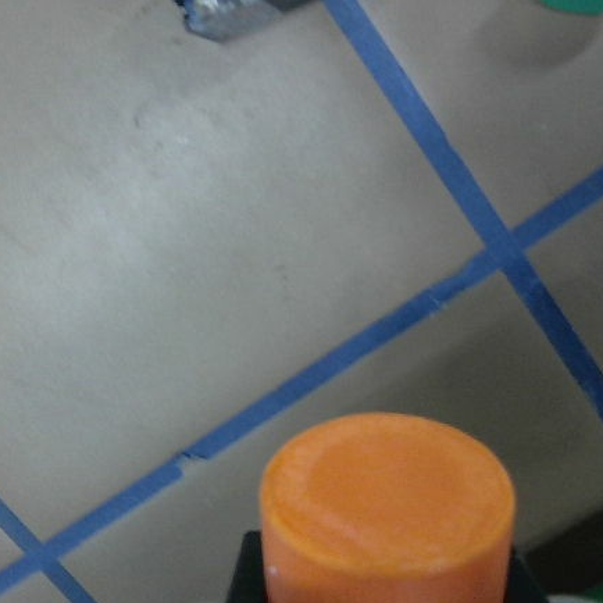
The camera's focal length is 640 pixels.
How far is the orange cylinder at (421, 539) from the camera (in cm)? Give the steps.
Actual size ≈ 4.5 cm
Endpoints: (263, 539), (510, 539)
Size in pixels = 510 - 263 = 247 px
Distance from the camera = focal length · actual size / size in pixels = 640 · 4.5 / 247 = 11.7 cm
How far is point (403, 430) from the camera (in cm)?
13.6
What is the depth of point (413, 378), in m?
0.259
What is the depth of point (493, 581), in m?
0.114
